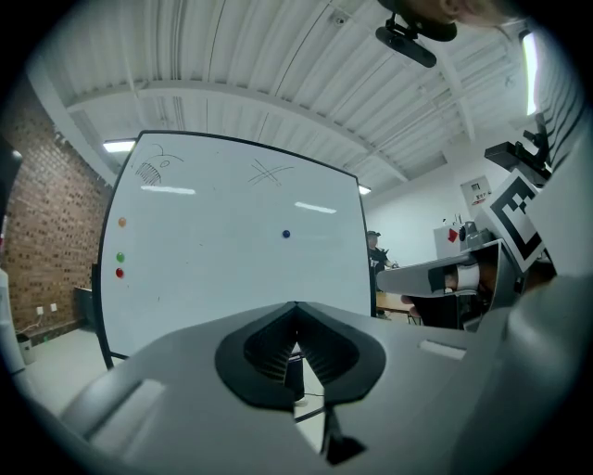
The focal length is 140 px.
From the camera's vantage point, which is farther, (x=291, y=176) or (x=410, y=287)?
(x=291, y=176)

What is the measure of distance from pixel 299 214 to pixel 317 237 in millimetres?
125

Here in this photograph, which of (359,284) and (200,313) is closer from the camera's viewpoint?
(200,313)

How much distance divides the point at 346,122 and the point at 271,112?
1094mm

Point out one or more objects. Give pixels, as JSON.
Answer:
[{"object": "green magnet", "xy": [119, 258]}, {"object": "orange magnet", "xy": [121, 223]}]

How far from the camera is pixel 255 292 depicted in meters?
0.440

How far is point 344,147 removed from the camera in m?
2.123

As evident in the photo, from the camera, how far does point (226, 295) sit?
399 mm

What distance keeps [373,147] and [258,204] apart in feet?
8.392

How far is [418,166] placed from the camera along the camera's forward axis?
232.9cm

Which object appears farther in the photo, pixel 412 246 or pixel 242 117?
pixel 412 246

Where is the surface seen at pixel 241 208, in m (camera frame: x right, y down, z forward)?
(-0.200, -0.100, 0.482)

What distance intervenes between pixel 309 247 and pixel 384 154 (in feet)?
9.114

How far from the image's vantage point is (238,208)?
47.7cm

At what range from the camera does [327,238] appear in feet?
2.039

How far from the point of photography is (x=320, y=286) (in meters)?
0.553

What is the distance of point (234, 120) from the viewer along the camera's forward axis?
1.460 meters

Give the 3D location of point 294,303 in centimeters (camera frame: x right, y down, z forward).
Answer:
(-0.2, 5.3, 10.2)
